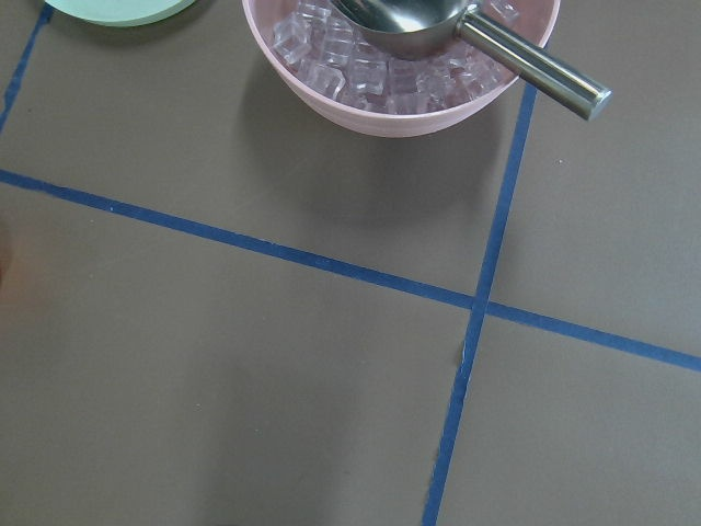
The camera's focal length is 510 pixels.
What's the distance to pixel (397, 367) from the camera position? 366 mm
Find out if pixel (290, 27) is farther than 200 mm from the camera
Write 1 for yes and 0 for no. 1
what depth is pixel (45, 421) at 361 mm
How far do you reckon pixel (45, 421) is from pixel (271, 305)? 180 mm
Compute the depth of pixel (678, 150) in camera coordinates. 394 mm
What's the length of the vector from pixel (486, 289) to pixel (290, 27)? 234 mm
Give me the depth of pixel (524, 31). 342 mm
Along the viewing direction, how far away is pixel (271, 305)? 375 mm
